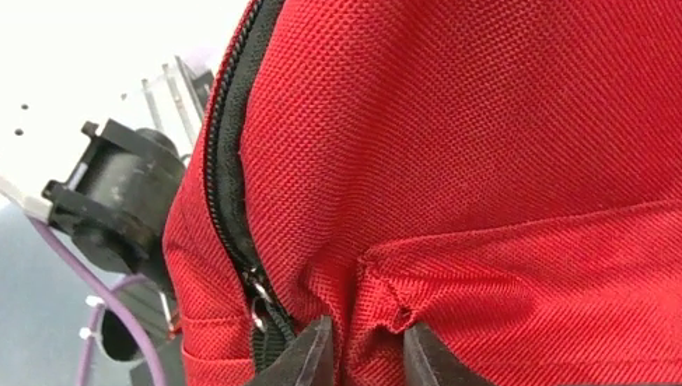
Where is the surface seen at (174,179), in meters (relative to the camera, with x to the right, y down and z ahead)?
(-0.114, -0.009, 0.426)

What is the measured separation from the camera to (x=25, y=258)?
629 mm

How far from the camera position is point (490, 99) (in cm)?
12.8

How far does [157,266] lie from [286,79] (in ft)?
1.197

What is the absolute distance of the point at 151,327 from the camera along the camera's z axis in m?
0.493

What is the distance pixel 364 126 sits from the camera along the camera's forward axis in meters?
0.121

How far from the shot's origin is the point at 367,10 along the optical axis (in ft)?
0.353

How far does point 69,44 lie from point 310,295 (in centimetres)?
61.0

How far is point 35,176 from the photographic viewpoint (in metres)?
0.396

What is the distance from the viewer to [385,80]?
0.386 feet

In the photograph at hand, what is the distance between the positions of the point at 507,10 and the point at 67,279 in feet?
1.826

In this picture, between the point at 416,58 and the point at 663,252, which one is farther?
the point at 663,252

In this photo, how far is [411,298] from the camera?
14.0 centimetres

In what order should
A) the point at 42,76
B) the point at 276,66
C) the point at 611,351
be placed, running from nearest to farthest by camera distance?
the point at 276,66 < the point at 611,351 < the point at 42,76

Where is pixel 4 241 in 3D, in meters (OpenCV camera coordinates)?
(-0.355, 0.051, 0.663)

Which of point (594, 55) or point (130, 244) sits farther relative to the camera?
point (130, 244)

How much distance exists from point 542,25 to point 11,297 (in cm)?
61.8

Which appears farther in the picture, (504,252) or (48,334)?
(48,334)

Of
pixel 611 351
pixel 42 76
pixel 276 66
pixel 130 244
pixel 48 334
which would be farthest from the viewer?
pixel 42 76

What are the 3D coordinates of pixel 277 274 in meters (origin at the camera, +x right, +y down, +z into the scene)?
(-0.013, 0.018, 0.133)

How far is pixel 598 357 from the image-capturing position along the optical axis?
0.478ft

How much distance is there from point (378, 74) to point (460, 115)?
0.94 inches
